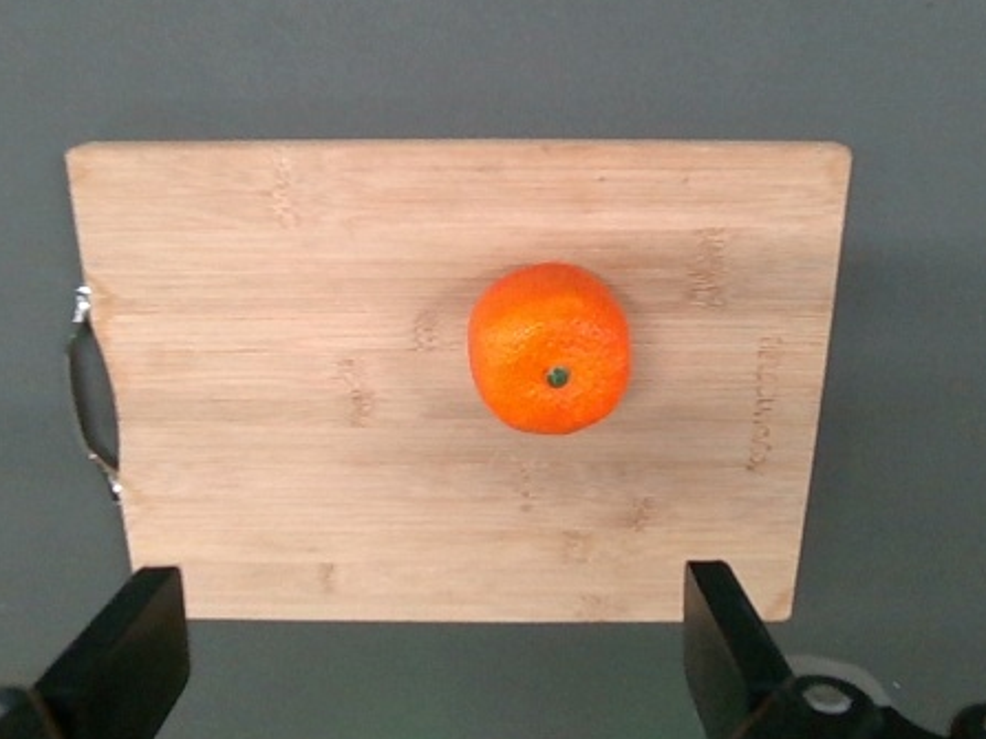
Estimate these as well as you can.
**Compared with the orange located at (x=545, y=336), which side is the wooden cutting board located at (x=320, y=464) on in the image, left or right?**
Left

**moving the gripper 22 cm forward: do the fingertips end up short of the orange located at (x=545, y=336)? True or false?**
False

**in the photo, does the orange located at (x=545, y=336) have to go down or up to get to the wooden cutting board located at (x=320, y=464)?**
Down

